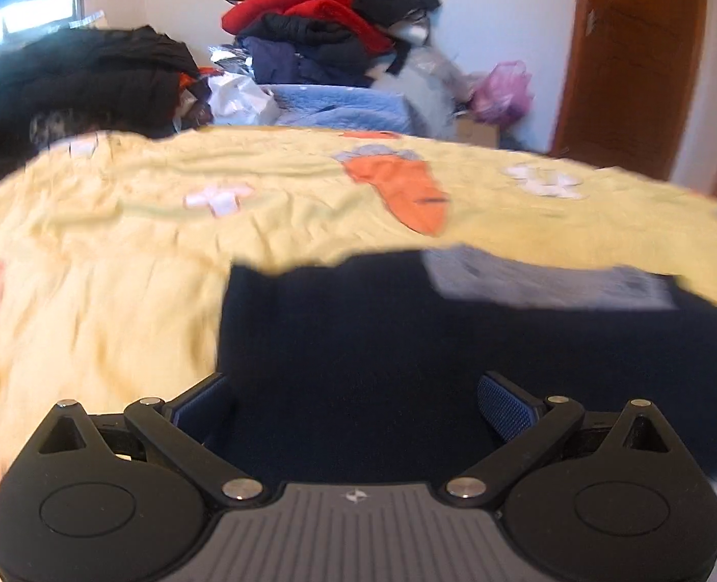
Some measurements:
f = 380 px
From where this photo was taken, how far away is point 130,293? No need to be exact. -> 22 centimetres
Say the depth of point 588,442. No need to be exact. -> 8 centimetres
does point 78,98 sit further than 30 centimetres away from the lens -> yes
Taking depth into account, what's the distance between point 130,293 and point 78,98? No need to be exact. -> 47 centimetres
